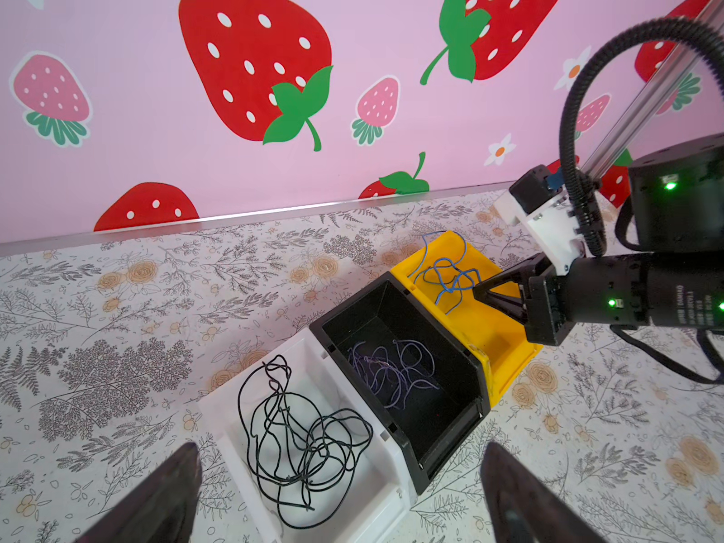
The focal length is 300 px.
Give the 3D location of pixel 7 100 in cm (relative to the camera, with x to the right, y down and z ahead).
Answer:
(-39.7, -18.0, 32.1)

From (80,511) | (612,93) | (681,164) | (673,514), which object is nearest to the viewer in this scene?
(681,164)

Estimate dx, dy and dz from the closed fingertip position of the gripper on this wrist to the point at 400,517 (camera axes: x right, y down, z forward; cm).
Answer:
(4.2, 15.7, 18.0)

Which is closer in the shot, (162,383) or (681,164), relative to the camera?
(681,164)

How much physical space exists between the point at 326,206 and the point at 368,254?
129 mm

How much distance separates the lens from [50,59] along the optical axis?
31.3 centimetres

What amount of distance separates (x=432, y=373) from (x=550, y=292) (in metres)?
0.160

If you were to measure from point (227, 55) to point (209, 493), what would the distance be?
1.497 feet

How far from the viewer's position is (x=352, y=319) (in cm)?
36.7

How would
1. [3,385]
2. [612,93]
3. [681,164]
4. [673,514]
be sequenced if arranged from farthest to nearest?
[612,93] > [673,514] > [3,385] > [681,164]

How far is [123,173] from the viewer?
41.8 centimetres

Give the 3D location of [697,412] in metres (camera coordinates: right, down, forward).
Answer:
(0.431, 0.170, 0.411)

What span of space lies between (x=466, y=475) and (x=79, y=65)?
0.596m

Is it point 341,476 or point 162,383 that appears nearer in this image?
point 341,476

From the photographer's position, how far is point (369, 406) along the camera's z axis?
276 millimetres

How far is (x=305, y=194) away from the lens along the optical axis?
0.546 m

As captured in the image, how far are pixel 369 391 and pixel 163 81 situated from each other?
16.25 inches

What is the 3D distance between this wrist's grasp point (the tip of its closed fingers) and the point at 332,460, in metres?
0.258

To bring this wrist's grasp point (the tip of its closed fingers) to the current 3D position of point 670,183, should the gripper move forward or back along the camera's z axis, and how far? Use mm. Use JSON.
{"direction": "forward", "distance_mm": 112}

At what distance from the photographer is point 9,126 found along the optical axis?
13.27 inches

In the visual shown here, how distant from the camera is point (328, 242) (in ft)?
1.620

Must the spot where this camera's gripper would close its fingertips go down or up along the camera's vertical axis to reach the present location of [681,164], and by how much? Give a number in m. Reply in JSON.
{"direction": "up", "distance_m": 0.115}

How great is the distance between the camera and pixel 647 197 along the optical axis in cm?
21.6

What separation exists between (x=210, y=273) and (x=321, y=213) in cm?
20.5

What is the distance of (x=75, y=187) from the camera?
40.8 cm

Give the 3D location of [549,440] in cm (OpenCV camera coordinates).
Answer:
(21.8, 18.5, 36.2)
